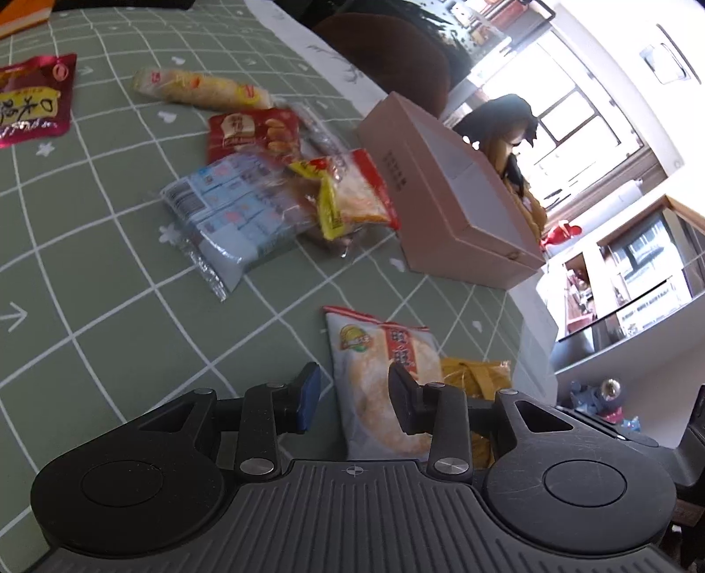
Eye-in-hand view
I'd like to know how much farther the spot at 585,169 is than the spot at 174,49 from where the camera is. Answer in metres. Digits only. 3.202
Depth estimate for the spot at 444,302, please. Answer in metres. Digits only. 0.294
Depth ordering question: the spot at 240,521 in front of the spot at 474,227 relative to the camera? Yes.
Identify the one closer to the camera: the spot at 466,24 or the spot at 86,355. spot at 86,355
